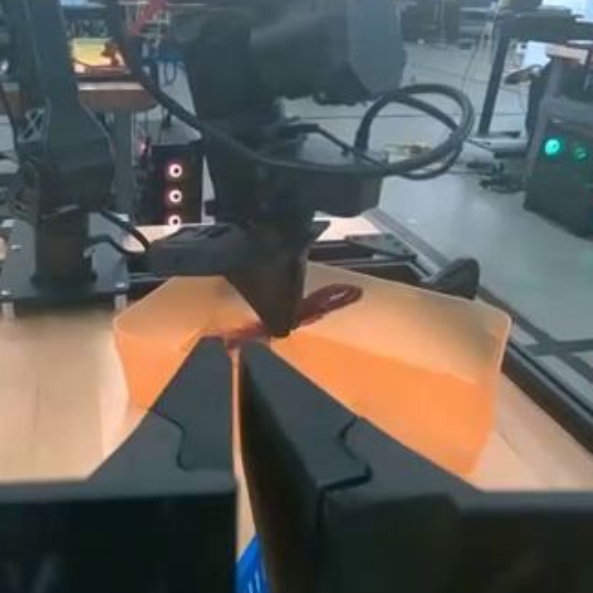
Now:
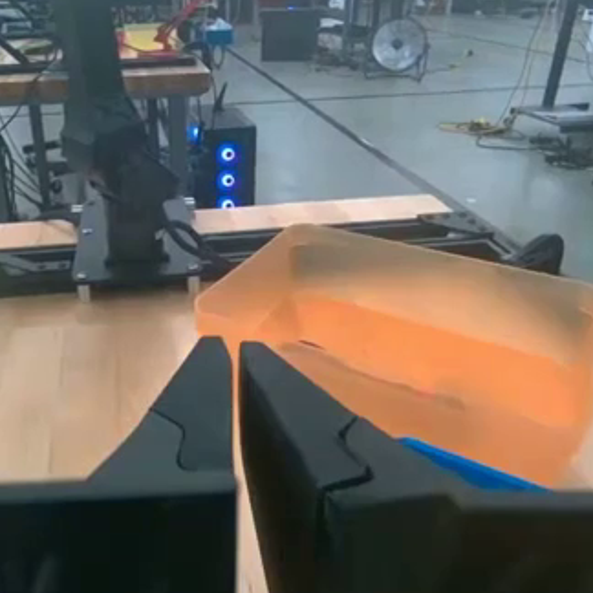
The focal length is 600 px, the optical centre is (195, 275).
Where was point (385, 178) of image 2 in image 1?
hidden
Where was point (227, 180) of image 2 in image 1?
[175, 196]
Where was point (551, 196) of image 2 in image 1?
[485, 218]
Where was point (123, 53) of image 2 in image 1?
[74, 69]
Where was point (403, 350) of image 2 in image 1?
[322, 370]
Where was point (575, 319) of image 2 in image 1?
[481, 340]
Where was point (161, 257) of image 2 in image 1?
[89, 274]
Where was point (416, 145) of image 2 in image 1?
hidden
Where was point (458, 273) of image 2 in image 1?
[376, 295]
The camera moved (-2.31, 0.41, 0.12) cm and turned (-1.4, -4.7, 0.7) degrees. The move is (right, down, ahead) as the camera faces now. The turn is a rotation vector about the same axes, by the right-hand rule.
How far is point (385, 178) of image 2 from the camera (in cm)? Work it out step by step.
In image 1: hidden, so can't triangulate
Estimated depth ≈ 330.2 cm
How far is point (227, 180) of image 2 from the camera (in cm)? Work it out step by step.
In image 1: (175, 196)
Lens distortion: small
Corrected for the turn = (175, 196) rotated by (1.4, 4.7, -0.7) degrees = (223, 181)
Shift in x = 223 - 227 = -4 px, too small to triangulate
Estimated depth ≈ 268.4 cm
